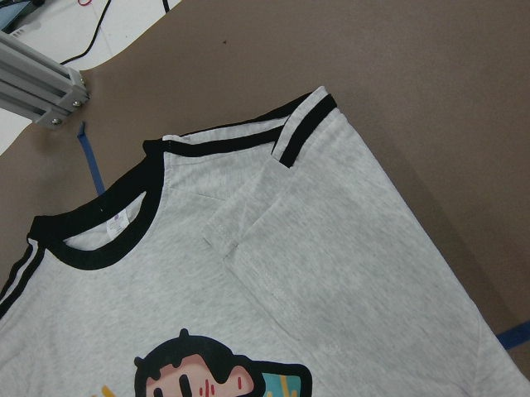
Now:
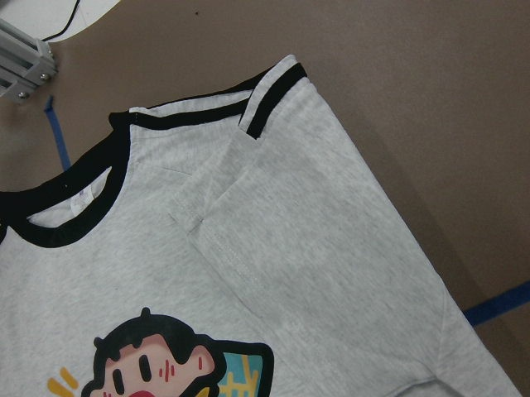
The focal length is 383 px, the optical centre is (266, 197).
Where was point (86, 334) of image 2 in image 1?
[126, 354]
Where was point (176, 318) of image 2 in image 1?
[215, 339]
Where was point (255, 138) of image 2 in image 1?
[288, 167]
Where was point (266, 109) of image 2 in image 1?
[299, 140]
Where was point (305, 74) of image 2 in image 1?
[335, 105]
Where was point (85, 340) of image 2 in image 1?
[125, 359]
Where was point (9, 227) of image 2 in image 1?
[47, 250]
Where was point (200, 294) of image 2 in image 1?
[238, 316]
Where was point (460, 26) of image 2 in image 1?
[486, 57]
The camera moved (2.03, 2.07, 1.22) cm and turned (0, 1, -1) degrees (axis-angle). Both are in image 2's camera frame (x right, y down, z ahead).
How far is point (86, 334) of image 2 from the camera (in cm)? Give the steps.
In image 1: (126, 354)
Lens distortion: small
Without the rotation = (126, 354) rotated by (0, -1, 1) degrees = (116, 352)
Parallax in x = 116 - 86 = 30 px
Pixels from centre = 116 - 266 = -150 px
Depth = (focal length * move right - pixels from centre * move ahead) / parallax = (383 * 2.03 - (-150) * 1.22) / 30 = (777.49 - (-183)) / 30 = 960.49 / 30 = 32.0 cm
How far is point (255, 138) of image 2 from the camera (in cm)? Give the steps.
In image 1: (288, 167)
Lens distortion: small
Without the rotation = (288, 167) rotated by (0, -1, 1) degrees = (282, 167)
Parallax in y = 167 - 138 = 29 px
Pixels from centre = 167 - 197 = -30 px
Depth = (focal length * move down - pixels from centre * move ahead) / parallax = (383 * 2.07 - (-30) * 1.22) / 29 = (792.81 - (-36.6)) / 29 = 829.41 / 29 = 28.6 cm
